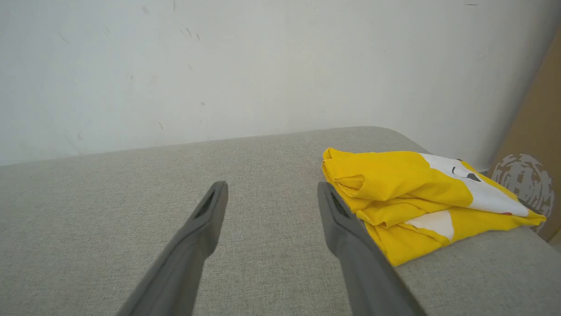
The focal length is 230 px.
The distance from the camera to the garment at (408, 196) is 25.4 cm.
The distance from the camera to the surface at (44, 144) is 57.9 cm.
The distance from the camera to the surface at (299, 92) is 59.0 cm.
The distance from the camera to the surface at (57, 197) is 31.3 cm.
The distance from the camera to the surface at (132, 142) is 60.6 cm.
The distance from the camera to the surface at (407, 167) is 28.4 cm.
